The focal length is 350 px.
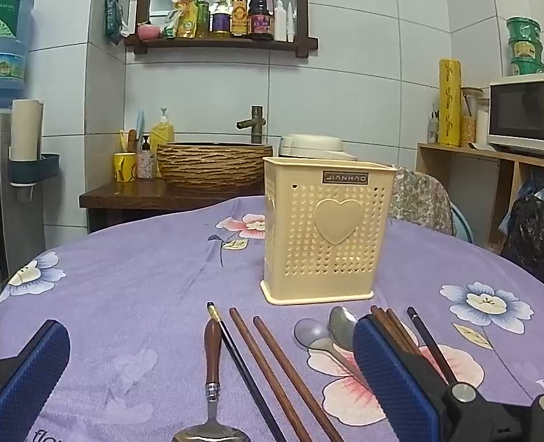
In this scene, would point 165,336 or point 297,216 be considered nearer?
point 165,336

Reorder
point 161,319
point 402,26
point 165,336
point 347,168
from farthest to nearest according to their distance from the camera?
point 402,26
point 347,168
point 161,319
point 165,336

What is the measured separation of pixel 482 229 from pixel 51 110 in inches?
65.25

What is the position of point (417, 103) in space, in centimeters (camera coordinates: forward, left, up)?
(145.6, -68.2, 52.6)

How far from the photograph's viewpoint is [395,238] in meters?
0.65

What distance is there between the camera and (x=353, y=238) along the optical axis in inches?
15.15

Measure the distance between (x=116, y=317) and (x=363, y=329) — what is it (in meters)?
0.29

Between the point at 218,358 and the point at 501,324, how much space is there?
33.1 cm

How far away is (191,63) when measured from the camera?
4.301 feet

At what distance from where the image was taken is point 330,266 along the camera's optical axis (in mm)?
389

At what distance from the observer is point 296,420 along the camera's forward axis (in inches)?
8.45

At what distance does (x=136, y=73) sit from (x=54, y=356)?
1458mm

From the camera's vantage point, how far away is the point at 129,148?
4.244 ft

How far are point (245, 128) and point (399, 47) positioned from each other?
0.81m

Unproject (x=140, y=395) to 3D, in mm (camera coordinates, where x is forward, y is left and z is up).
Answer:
(219, 91, -128)

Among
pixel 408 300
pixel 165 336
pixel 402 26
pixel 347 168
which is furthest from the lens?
pixel 402 26

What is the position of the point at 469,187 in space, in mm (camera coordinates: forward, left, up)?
(1383, -885, 145)

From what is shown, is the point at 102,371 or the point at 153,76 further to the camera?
the point at 153,76

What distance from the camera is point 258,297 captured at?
1.306 ft

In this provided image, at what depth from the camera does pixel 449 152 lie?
149.1cm

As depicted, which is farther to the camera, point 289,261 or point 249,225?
point 249,225

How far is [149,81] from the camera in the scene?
1306 millimetres

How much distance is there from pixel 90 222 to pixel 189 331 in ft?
2.86
